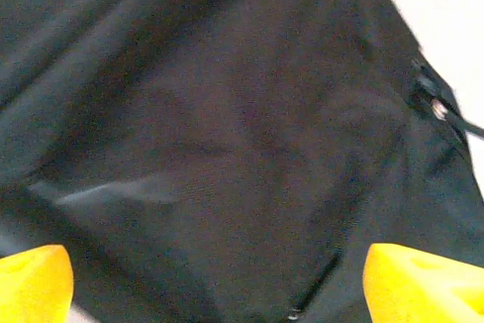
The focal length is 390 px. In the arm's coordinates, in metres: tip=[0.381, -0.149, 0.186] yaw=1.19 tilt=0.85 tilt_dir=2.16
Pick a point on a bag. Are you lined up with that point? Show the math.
Bag: pixel (194, 98)
Going straight down, the gripper lands at: (93, 238)
Gap right in the picture ~ 0.036 m
Gap up in the picture ~ 0.065 m
Picture right, in the arm's axes = (cos(yaw), sin(yaw)) = (cos(1.19), sin(1.19)) = (0.372, 0.928)
Picture up, in the arm's axes = (-sin(yaw), cos(yaw)) = (-0.928, 0.372)
Move = gap right * picture right + gap up * picture up = 0.036 * (0.372, 0.928) + 0.065 * (-0.928, 0.372) = (-0.047, 0.058) m
Target = tip + move = (0.381, -0.149) + (-0.047, 0.058) = (0.334, -0.091) m
Distance to move = sqrt((-0.047)**2 + 0.058**2) = 0.075 m
Lined up (within 0.02 m)? 0.075 >= 0.02, so no
